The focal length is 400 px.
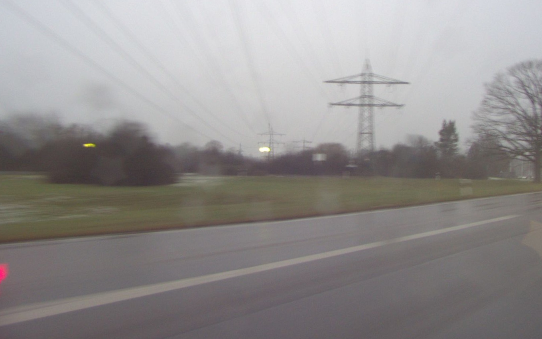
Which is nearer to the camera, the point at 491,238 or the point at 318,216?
the point at 491,238

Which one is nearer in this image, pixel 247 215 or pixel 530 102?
pixel 247 215

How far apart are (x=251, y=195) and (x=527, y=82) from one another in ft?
128

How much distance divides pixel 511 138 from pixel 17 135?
65.2 m

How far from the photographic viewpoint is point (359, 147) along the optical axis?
71979mm

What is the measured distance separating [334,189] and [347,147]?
3562cm

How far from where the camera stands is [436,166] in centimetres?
7565

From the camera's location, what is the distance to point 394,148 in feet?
240

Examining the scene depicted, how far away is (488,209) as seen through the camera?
15.1 m

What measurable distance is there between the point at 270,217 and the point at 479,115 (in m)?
47.5

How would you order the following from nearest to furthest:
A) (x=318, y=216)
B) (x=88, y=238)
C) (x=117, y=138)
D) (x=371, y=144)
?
(x=88, y=238) → (x=318, y=216) → (x=117, y=138) → (x=371, y=144)

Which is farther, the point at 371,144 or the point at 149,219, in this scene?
the point at 371,144

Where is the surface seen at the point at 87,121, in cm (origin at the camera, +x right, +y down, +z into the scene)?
(-1942, -492, 4212)

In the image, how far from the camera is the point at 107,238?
9017 millimetres

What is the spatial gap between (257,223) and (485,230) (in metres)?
6.02

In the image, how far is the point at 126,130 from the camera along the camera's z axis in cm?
3815

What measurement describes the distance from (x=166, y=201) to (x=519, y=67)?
45103mm

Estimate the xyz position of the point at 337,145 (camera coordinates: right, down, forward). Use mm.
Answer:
(11871, -4085, 70362)

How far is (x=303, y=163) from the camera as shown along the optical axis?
68.2 metres

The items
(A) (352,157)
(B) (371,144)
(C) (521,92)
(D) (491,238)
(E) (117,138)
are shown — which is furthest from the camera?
(B) (371,144)

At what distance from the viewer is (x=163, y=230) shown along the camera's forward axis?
10.6m

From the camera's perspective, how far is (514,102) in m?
49.3

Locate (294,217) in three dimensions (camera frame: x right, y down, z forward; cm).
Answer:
(77, 148, 1279)
